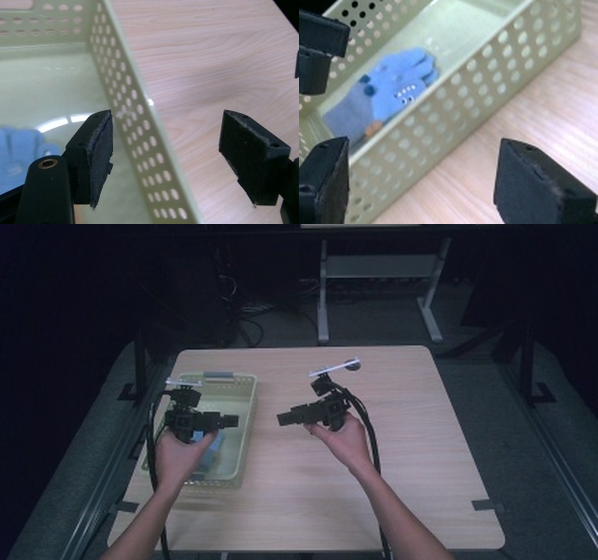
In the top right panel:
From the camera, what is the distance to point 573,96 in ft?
0.910

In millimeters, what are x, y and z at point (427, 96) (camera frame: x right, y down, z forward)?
(-15, -11, 223)

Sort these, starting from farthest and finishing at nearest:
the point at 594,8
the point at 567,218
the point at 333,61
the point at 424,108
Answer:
the point at 333,61, the point at 594,8, the point at 424,108, the point at 567,218

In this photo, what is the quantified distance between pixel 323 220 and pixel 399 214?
0.710ft

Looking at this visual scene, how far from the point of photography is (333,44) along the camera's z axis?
223 mm

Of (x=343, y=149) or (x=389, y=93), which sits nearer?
(x=343, y=149)

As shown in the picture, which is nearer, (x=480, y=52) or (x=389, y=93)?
(x=480, y=52)

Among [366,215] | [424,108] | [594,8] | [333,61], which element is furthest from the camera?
[333,61]

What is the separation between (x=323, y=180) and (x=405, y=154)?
7.10 inches

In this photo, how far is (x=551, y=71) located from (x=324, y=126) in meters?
0.255

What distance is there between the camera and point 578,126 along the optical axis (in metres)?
0.261

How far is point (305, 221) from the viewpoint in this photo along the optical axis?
0.207ft

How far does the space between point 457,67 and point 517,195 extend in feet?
0.480

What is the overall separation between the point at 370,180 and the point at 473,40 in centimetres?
19.3

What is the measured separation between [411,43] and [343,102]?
0.116 metres

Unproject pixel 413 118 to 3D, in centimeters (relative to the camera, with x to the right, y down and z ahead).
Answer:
(-2.6, 0.5, 23.3)

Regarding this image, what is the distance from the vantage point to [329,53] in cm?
22.6

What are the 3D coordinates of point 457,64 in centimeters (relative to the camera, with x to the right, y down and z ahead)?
(0.5, -3.2, 22.7)

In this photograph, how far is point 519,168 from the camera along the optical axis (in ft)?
0.295

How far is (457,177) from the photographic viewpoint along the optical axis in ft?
0.895

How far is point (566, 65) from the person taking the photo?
29.7 centimetres

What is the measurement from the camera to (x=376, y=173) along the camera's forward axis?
0.241 meters

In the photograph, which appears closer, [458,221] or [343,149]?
[343,149]
